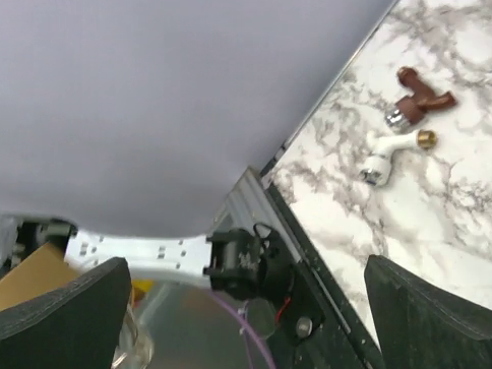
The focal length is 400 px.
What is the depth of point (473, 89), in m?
0.49
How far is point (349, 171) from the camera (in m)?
0.61
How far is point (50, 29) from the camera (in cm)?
57.8
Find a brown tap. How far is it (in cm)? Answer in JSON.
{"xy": [414, 106], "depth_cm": 51.9}
